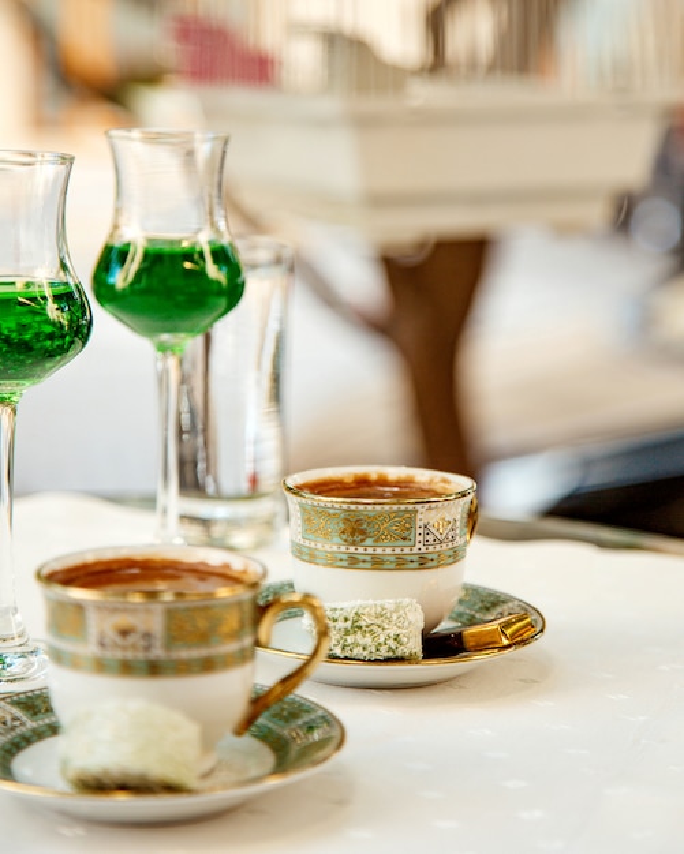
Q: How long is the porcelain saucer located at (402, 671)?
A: 0.101 metres
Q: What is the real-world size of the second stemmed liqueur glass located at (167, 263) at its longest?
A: 0.171 metres
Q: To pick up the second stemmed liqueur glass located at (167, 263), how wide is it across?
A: 0.059 metres
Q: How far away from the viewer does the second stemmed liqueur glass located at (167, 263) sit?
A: 0.923 metres
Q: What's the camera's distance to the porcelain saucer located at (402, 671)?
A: 0.764 metres
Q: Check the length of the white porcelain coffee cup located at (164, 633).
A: 0.082 metres
